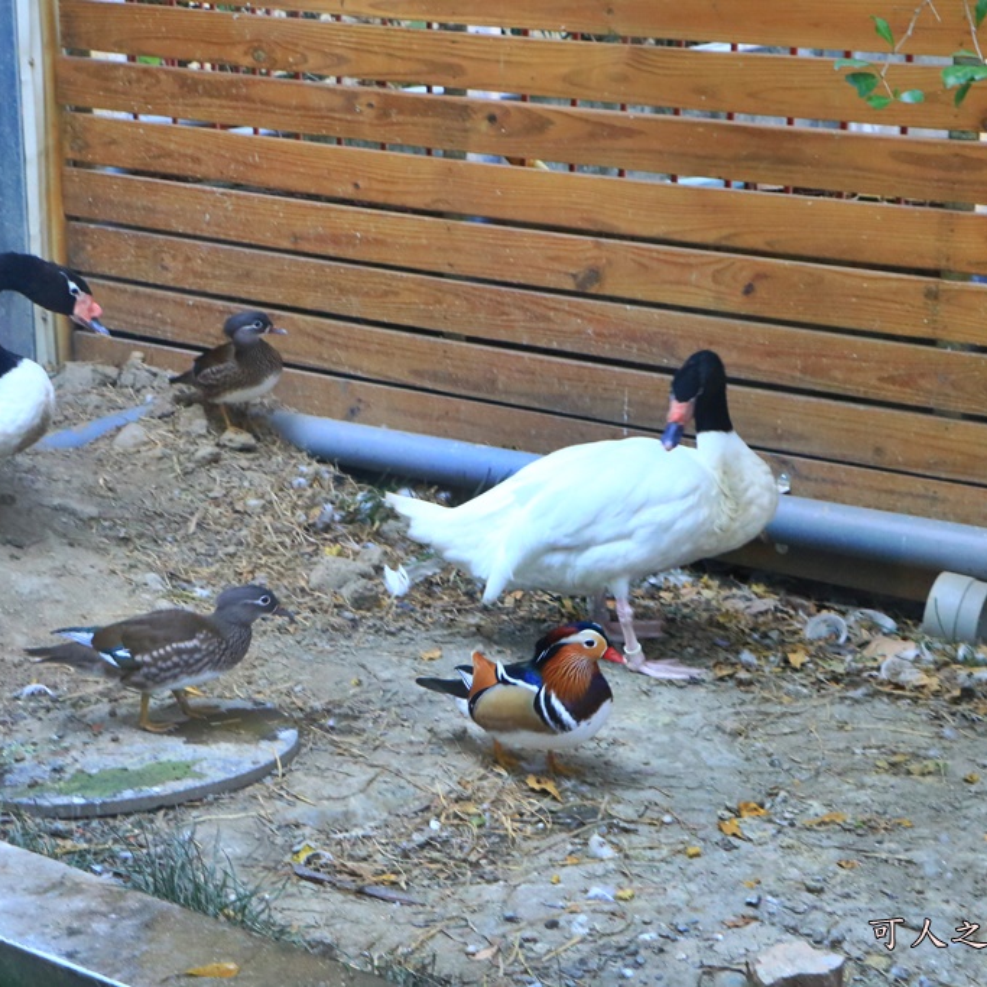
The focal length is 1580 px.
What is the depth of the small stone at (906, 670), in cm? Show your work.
Opposite edges: (880, 664), (926, 680)
Real span ≈ 16.0 cm
Apparent span = sqrt((926 - 880)^2 + (680 - 664)^2) = 49 px
Depth = focal length * real span / apparent span = 1580 * 16.0 / 49 = 515.9 cm
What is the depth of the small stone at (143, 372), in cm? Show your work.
Opposite edges: (118, 372), (167, 372)
Real span ≈ 21.4 cm
Apparent span = 167 - 118 = 49 px
Depth = focal length * real span / apparent span = 1580 * 21.4 / 49 = 690.0 cm
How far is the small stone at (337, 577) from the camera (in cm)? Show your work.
Opposite edges: (313, 566), (373, 576)
Real span ≈ 21.7 cm
Apparent span = sqrt((373 - 313)^2 + (576 - 566)^2) = 61 px
Depth = focal length * real span / apparent span = 1580 * 21.7 / 61 = 562.1 cm
